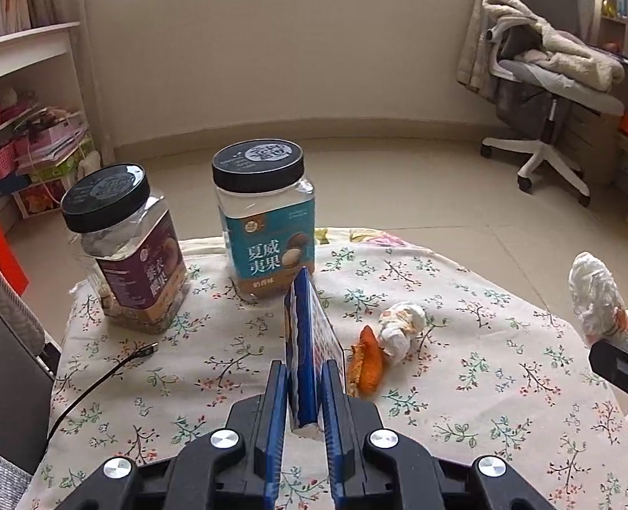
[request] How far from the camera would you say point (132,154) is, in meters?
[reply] ~1.432 m
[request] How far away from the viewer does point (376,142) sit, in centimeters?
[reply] ~150.5 cm
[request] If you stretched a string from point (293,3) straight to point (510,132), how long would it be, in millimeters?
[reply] ~1240 mm
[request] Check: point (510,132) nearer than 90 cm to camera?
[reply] No
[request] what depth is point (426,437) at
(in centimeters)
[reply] ~26.3 cm
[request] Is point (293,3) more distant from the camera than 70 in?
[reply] No
